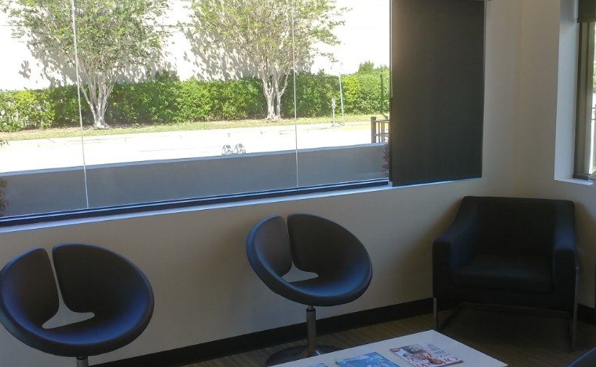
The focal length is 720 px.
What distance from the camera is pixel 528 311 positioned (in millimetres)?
4989

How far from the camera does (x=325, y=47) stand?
4.96 metres

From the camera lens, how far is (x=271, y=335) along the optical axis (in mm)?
4891

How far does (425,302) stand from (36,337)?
2.97 meters

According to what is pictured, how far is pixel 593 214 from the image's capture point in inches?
199

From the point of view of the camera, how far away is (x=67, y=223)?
4249mm

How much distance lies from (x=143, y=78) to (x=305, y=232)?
1.42m

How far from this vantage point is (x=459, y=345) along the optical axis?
12.7ft

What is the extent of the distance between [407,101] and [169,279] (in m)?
2.09

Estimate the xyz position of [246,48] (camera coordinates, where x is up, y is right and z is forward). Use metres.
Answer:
(0.89, -0.34, 4.75)

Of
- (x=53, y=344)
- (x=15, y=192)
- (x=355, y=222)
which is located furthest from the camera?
(x=355, y=222)

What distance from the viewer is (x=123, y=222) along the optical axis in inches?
172

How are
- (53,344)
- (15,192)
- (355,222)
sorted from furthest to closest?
(355,222) > (15,192) > (53,344)

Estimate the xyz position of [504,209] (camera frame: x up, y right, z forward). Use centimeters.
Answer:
(-19, 154, 528)

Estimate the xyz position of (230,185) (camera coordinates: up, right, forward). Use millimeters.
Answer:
(-16, -449, 4808)

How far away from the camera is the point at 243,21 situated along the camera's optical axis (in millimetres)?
4704

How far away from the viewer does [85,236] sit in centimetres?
427

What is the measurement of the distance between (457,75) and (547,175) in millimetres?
1036

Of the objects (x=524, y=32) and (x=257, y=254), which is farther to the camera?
(x=524, y=32)

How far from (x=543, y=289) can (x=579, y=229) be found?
87cm

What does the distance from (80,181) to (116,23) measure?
97cm

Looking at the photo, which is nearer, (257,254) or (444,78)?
(257,254)
